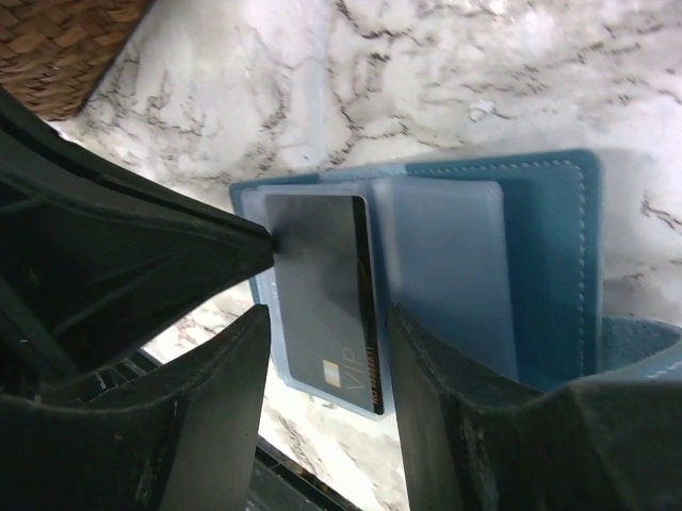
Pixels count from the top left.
The lateral offset of the woven basket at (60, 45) from the gripper fingertips is 12 cm to the left.
The z-distance from the camera to the woven basket is 19 cm.
Measured along the approach axis, the fingertips are short of the grey credit card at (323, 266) by 2 cm.
